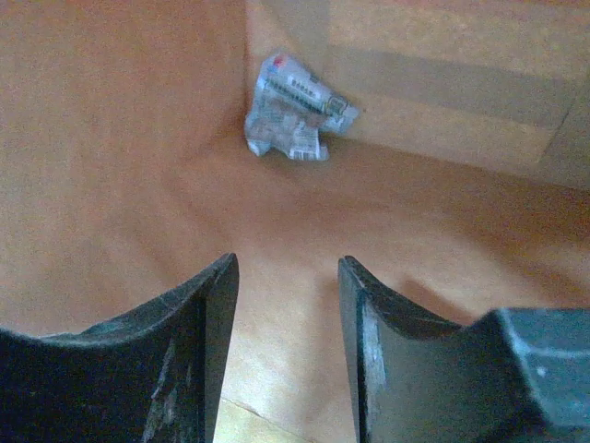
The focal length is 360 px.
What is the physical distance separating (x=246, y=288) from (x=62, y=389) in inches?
8.20

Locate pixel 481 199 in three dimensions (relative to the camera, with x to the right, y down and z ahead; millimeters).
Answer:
(132, -14, 264)

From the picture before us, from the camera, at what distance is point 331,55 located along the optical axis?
28.5cm

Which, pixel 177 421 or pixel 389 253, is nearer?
pixel 177 421

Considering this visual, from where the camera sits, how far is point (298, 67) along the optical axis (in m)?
0.288

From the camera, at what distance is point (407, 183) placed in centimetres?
27.8

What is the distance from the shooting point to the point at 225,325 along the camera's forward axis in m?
0.125

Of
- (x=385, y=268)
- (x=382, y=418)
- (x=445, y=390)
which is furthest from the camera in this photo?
(x=385, y=268)

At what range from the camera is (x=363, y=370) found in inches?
3.68

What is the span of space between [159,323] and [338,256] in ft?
0.615

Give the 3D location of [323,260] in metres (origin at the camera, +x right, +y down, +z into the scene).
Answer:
(0.015, 0.029, 0.257)

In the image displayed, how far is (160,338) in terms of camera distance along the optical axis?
0.225ft

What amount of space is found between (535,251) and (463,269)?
0.165ft

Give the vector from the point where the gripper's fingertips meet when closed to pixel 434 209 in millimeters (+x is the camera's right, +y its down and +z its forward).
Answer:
(100, -24, 116)

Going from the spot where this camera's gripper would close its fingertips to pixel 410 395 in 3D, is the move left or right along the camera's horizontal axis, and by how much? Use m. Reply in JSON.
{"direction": "right", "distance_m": 0.021}

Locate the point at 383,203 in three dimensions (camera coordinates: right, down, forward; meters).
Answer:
(0.061, -0.012, 0.272)

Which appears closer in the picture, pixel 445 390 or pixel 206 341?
pixel 445 390

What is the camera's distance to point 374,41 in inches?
10.62

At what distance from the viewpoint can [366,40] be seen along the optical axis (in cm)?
27.1

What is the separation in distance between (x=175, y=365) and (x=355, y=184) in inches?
8.89

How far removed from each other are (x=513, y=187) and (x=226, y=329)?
0.779 feet

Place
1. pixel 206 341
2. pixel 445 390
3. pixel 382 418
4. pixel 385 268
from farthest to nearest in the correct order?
pixel 385 268
pixel 206 341
pixel 382 418
pixel 445 390

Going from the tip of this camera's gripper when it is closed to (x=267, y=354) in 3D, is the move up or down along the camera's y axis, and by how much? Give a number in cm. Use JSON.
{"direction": "down", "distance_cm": 6.7}

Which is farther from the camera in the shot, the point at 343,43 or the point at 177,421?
the point at 343,43

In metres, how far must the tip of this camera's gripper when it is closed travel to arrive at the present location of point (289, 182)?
0.149

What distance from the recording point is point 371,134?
303 mm

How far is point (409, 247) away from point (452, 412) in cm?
21.2
